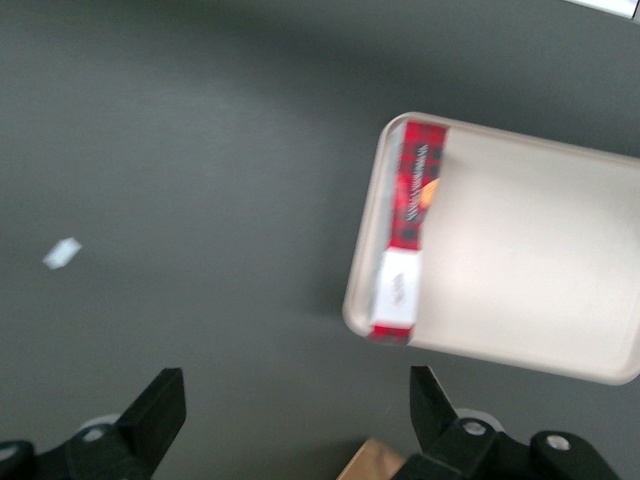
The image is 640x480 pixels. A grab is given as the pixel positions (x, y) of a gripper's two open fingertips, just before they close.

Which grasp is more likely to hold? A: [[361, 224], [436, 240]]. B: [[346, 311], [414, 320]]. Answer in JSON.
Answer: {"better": "A", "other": "off_balance"}

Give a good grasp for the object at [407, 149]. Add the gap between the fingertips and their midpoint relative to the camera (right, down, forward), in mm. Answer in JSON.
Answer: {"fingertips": [[372, 228], [425, 235]], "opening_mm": 55, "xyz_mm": [78, -13, 396]}

